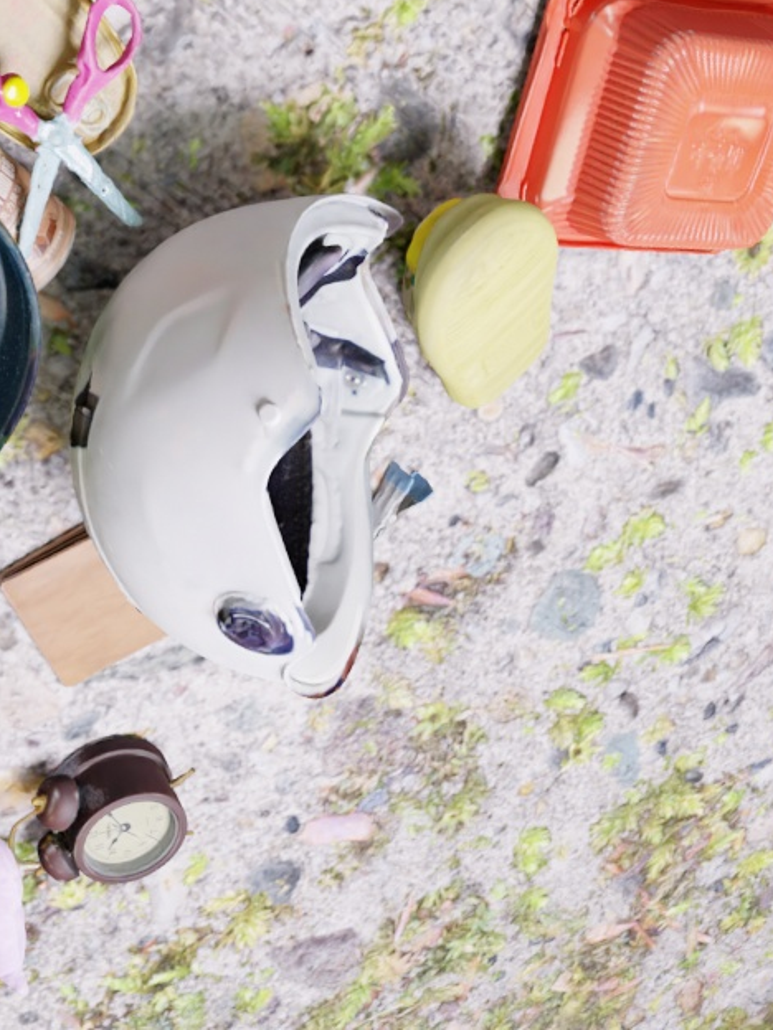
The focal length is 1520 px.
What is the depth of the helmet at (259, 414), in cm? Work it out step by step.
Opposite edges: (316, 195), (237, 672)
Physical size ≈ 24.6 cm
Apparent size = √((316 - 237)² + (672 - 195)²) = 483 px
Distance = focal length × physical size / apparent size = 1520 × 24.6 / 483 = 77.4 cm
